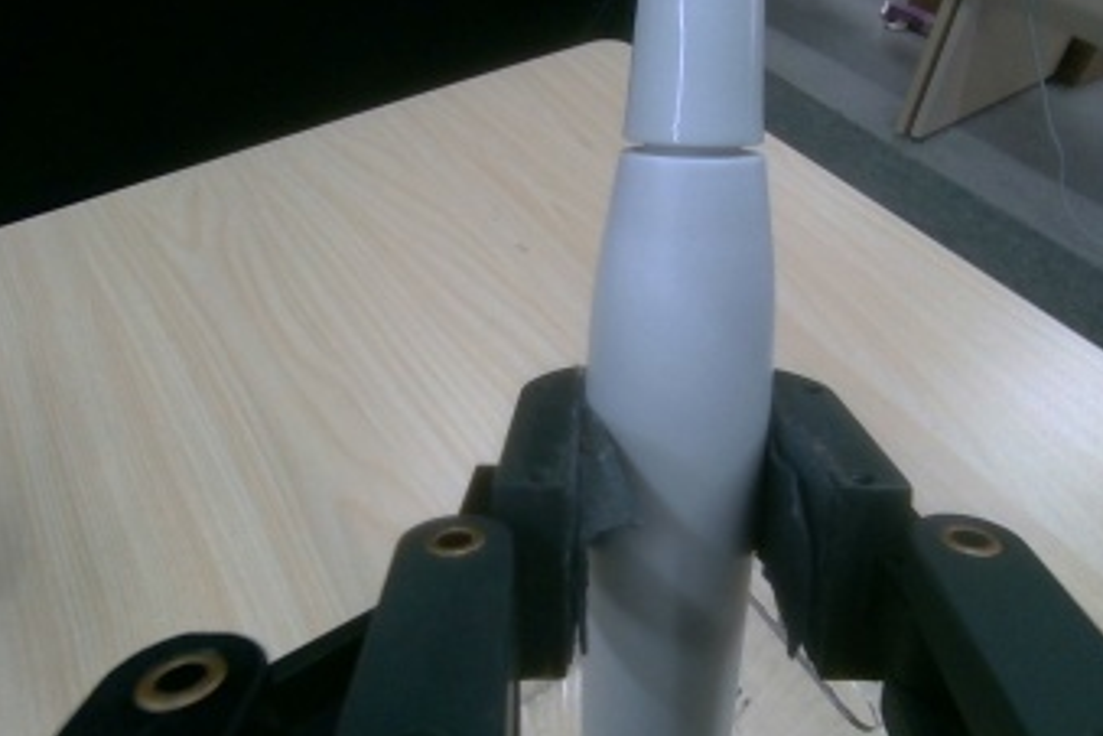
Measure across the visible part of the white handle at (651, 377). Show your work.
True size ≈ 2.4 cm
Opposite edges: (587, 376), (772, 379)
Size in the image = sqrt((772 - 587)^2 + (379 - 376)^2) = 185 px
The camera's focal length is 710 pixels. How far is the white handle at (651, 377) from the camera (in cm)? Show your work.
Distance = focal length * true size / size in the image = 710 * 2.4 / 185 = 9.2 cm
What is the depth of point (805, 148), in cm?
177.4
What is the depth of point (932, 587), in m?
0.065
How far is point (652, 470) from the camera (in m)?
0.089
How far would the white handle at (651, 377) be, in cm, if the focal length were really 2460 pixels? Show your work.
Distance = focal length * true size / size in the image = 2460 * 2.4 / 185 = 31.9 cm
